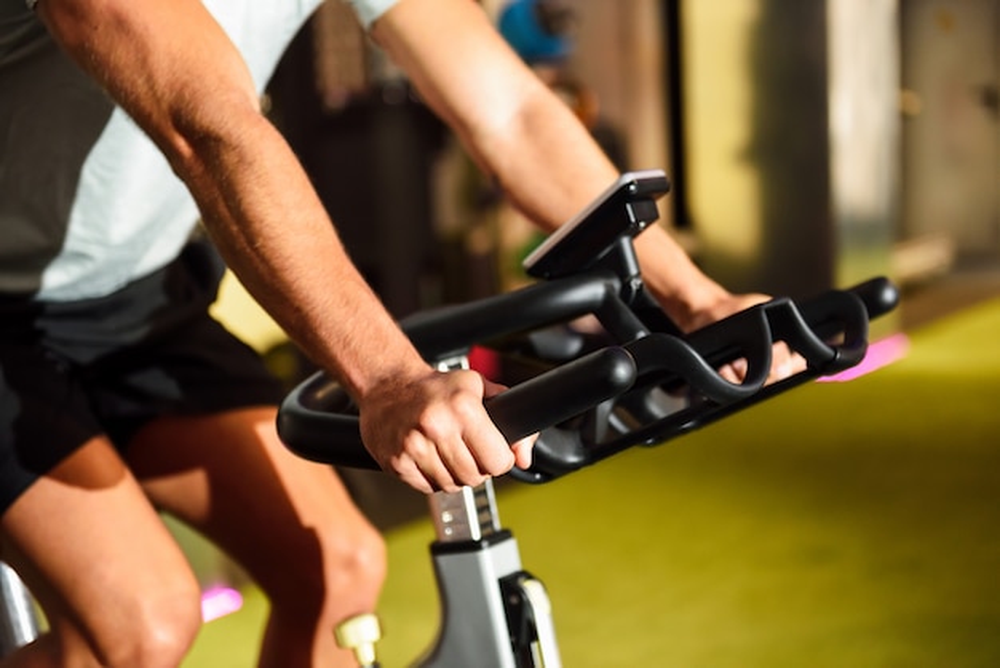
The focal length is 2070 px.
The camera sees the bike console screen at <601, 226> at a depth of 155.6 cm.
